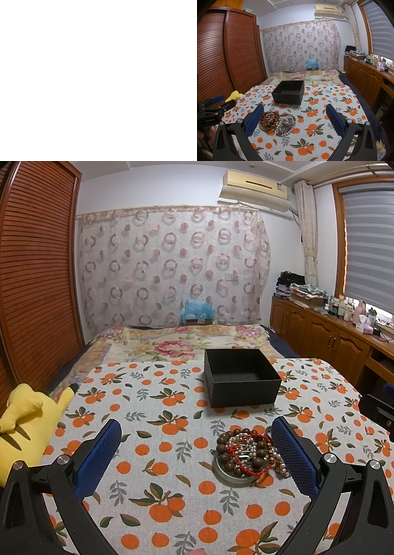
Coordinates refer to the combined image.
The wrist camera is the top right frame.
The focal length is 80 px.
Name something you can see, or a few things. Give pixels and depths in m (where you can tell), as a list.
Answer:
- small round tin (287, 120): 0.220 m
- wooden wardrobe (227, 55)

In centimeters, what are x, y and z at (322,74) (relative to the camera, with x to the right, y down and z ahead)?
(51.9, -17.5, 136.8)

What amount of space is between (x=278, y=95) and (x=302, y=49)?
6.580ft

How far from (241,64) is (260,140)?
3.536 feet

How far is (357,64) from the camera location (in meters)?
1.181

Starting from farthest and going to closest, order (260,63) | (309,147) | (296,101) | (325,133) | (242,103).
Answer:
(260,63), (242,103), (296,101), (325,133), (309,147)

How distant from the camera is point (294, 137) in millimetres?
188

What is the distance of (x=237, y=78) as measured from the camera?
816 millimetres

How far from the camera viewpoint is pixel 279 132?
19.8 cm

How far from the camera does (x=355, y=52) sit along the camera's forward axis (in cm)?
117.9

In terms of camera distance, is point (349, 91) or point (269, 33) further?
point (269, 33)

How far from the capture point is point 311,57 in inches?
82.14

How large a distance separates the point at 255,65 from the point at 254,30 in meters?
0.724

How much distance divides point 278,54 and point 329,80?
1.715 metres

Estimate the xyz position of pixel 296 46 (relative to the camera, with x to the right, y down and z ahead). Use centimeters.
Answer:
(4.5, -105.5, 200.4)

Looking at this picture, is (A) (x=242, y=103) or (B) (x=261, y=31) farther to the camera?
(B) (x=261, y=31)

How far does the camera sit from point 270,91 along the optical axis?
1.516 feet

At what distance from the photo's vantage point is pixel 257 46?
1218 mm
